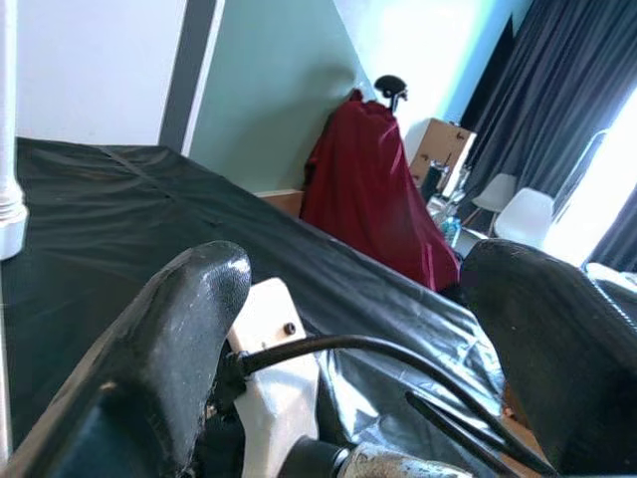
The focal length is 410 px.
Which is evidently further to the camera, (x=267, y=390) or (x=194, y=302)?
(x=267, y=390)

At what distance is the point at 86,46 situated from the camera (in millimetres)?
529

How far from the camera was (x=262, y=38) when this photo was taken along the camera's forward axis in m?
0.868

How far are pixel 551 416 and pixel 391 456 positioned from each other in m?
0.105

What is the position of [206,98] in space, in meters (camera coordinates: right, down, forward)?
(-0.232, -0.274, 0.803)

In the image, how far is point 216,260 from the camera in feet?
0.285

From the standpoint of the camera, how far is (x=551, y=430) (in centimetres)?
7.1

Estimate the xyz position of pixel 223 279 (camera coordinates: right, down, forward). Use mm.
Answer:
(-21, 9, 86)

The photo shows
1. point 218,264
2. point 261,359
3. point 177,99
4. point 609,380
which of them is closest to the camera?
point 609,380

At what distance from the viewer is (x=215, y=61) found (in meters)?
0.788

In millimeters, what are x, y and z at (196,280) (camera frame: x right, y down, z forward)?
(-24, 8, 75)

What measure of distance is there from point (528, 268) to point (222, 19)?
83.7 cm

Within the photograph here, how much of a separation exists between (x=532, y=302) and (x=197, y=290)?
2.42 inches

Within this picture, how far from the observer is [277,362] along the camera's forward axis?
0.509ft

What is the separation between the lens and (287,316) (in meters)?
0.192

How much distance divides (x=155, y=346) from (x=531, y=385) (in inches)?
2.64

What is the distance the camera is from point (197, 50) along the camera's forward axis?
0.733 meters

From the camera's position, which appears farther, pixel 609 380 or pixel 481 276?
pixel 481 276

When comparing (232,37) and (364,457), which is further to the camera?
(232,37)

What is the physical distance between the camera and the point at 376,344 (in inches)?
6.89

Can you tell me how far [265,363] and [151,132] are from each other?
652mm

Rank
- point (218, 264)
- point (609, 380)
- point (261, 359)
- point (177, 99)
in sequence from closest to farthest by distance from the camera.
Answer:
point (609, 380), point (218, 264), point (261, 359), point (177, 99)

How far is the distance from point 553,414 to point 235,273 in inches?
2.70
